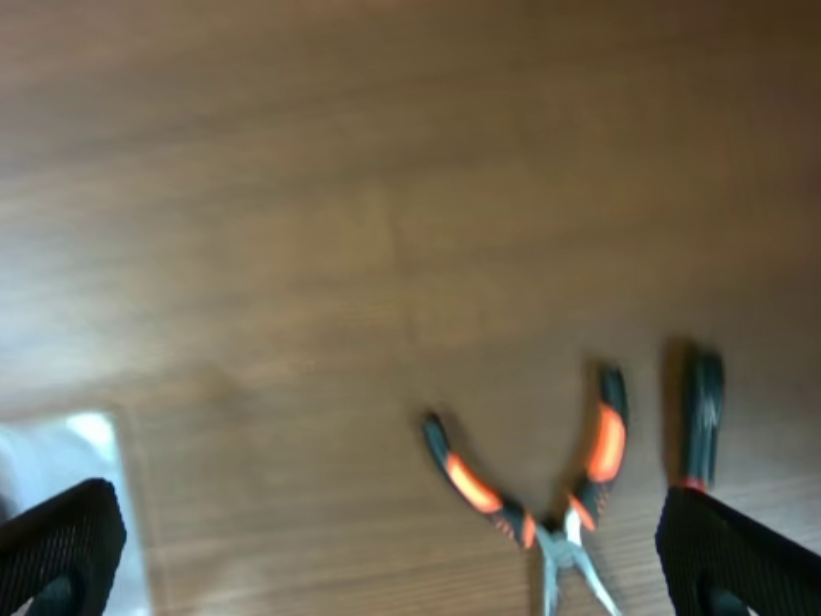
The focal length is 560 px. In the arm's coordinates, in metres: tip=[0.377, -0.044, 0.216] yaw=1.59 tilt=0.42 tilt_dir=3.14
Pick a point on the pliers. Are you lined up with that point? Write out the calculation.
Pliers: pixel (558, 539)
Where the gripper would land: (386, 362)
Gap right in the picture ≈ 0.098 m
Gap up in the picture ≈ -0.099 m
Picture right, in the arm's axes = (cos(yaw), sin(yaw)) = (cos(1.59), sin(1.59)) = (-0.019, 1.000)
Picture up, in the arm's axes = (-sin(yaw), cos(yaw)) = (-1.000, -0.019)
Move = gap right × picture right + gap up × picture up = 0.098 × (-0.019, 1.000) + (-0.099) × (-1.000, -0.019) = (0.097, 0.100) m
Goal = tip + move = (0.377, -0.044) + (0.097, 0.100) = (0.474, 0.056) m
Distance to move = √(0.097² + 0.100²) = 0.139 m
Lined up (within 0.02 m)? 0.139 ≥ 0.02, so no
